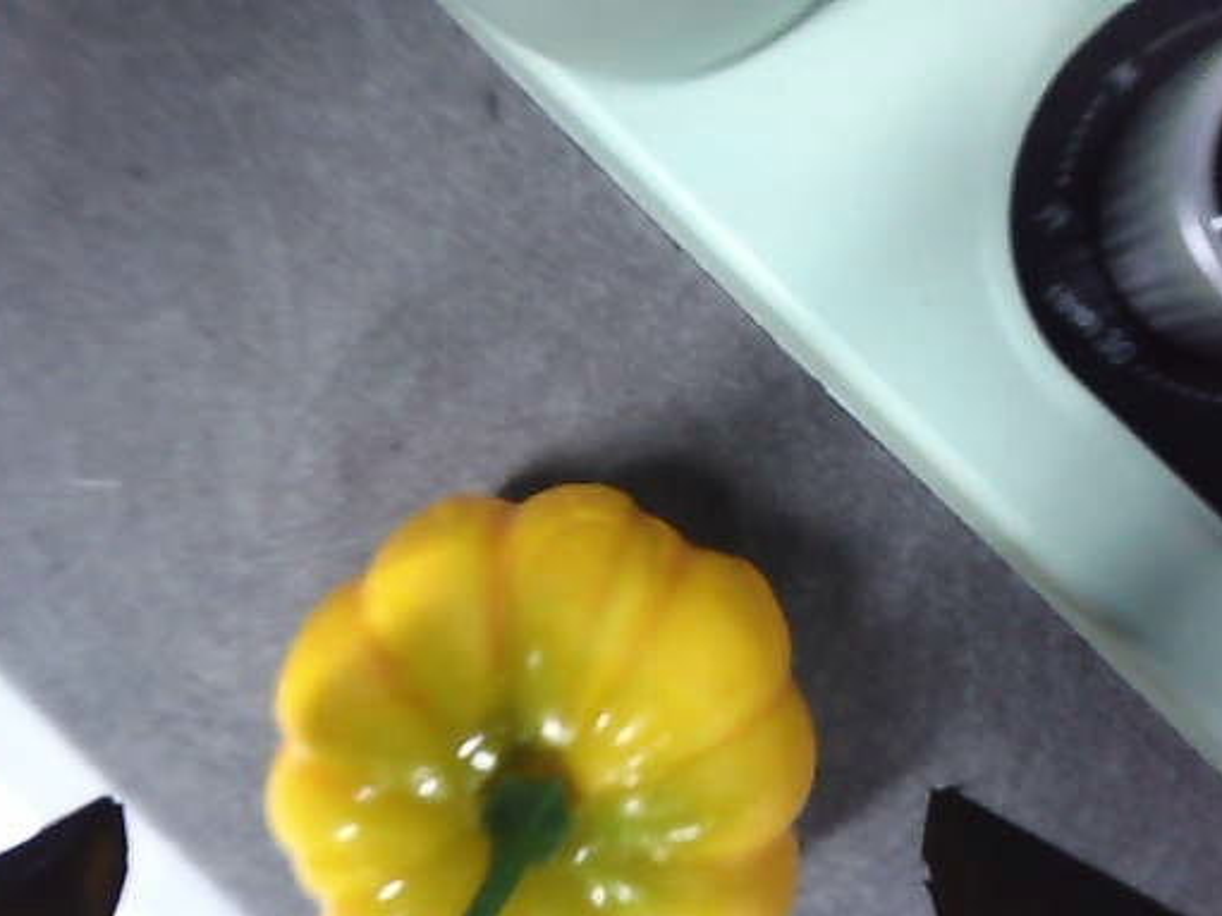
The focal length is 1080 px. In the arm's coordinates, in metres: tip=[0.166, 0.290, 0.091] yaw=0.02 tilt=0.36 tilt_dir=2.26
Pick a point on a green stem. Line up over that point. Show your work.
Green stem: pixel (522, 807)
Going straight down, the gripper lands at: (569, 774)
Error right in the picture ≈ -0.006 m
Error up in the picture ≈ -0.005 m
Picture right, in the arm's axes = (cos(yaw), sin(yaw)) = (cos(0.02), sin(0.02)) = (1.000, 0.020)
Picture up, in the arm's axes = (-sin(yaw), cos(yaw)) = (-0.020, 1.000)
Move = error right × picture right + error up × picture up = -0.006 × (1.000, 0.020) + (-0.005) × (-0.020, 1.000) = (-0.006, -0.005) m
Goal = tip + move = (0.166, 0.290) + (-0.006, -0.005) = (0.160, 0.285) m
Length of the move = √((-0.006)² + (-0.005)²) = 0.008 m
Lined up already (within 0.02 m)? 0.008 < 0.02, so yes
